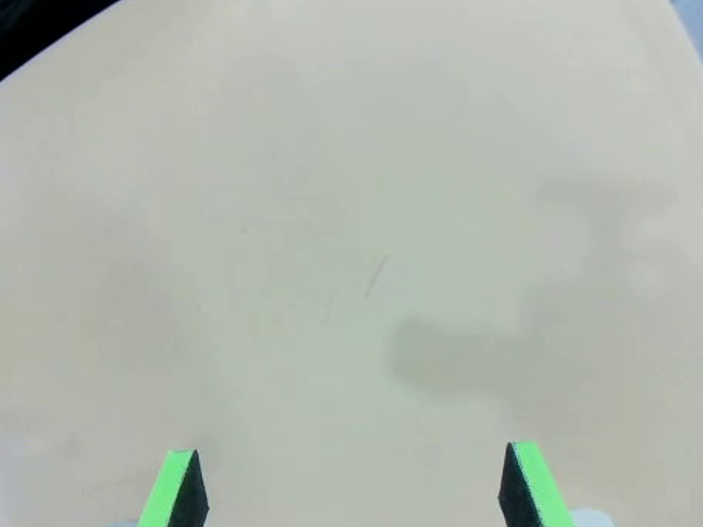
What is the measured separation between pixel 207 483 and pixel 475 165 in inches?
10.89

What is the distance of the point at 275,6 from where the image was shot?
0.366m

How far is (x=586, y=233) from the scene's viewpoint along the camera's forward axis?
1.045 ft

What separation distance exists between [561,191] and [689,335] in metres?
0.121

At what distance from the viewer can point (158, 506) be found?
10.1 centimetres

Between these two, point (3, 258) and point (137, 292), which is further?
point (3, 258)

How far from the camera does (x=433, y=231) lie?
13.27 inches

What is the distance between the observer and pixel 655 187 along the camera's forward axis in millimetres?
311

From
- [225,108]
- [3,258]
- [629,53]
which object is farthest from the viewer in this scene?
[3,258]

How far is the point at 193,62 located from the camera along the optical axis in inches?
14.78

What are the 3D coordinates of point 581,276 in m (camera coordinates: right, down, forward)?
(0.139, 0.007, 0.318)

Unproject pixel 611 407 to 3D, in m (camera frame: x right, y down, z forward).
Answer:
(0.160, 0.086, 0.309)

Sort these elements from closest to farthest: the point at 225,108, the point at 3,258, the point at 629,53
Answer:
the point at 629,53 < the point at 225,108 < the point at 3,258

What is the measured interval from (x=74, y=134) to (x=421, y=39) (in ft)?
0.884

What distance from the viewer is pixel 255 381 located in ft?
1.163

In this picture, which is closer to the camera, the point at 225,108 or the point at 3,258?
the point at 225,108

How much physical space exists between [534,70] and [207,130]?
221mm

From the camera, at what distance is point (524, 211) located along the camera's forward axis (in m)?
0.327

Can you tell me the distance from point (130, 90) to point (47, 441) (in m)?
0.284

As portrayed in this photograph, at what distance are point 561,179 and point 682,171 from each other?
82 mm

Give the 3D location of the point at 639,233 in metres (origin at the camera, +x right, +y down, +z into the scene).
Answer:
(0.176, -0.021, 0.312)

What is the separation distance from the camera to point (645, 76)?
314 mm

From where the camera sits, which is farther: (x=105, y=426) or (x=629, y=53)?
(x=105, y=426)
